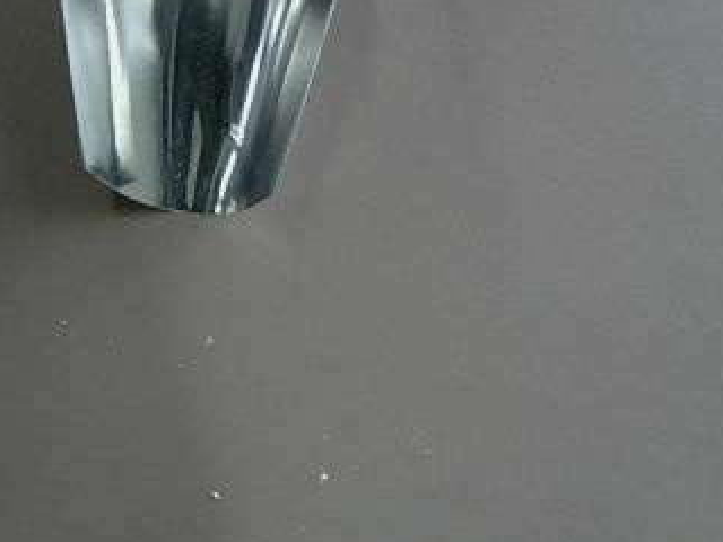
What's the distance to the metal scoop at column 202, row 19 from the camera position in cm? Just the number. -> 35.1
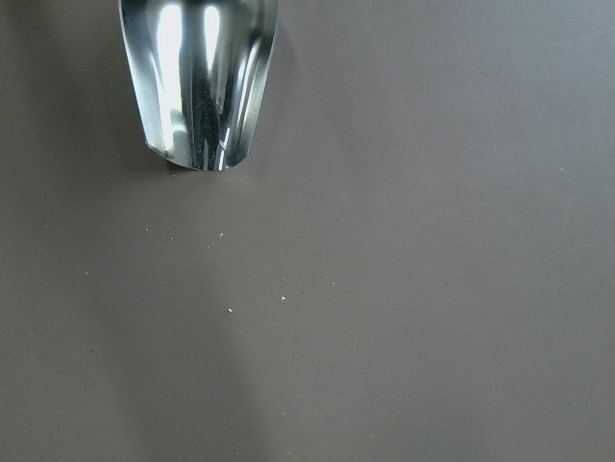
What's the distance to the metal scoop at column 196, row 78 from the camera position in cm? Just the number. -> 29.1
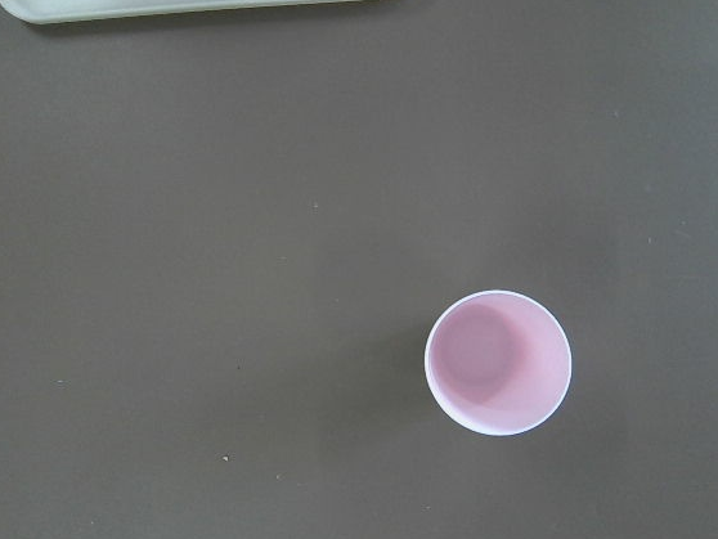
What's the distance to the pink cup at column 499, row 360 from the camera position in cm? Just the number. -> 39.2
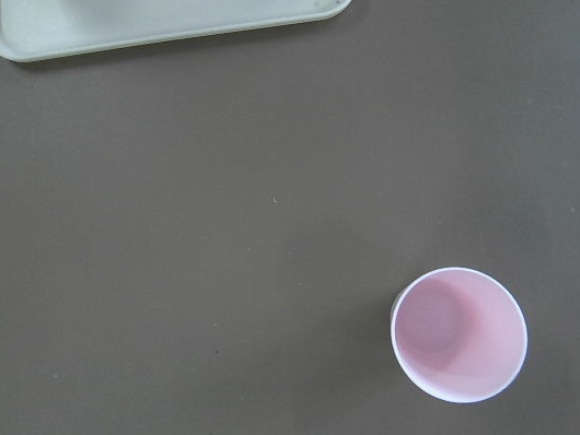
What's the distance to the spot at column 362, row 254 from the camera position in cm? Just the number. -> 38.1
